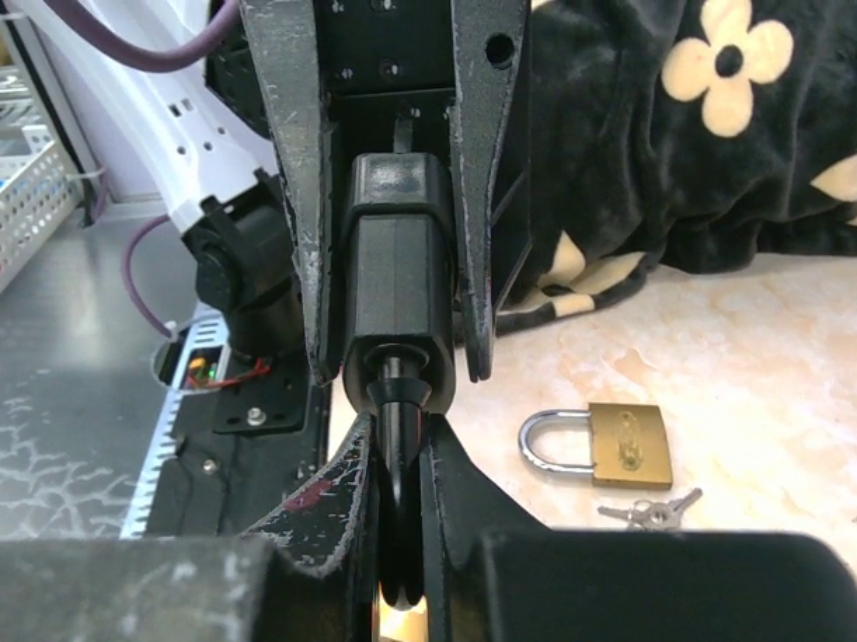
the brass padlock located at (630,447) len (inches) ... 4.0
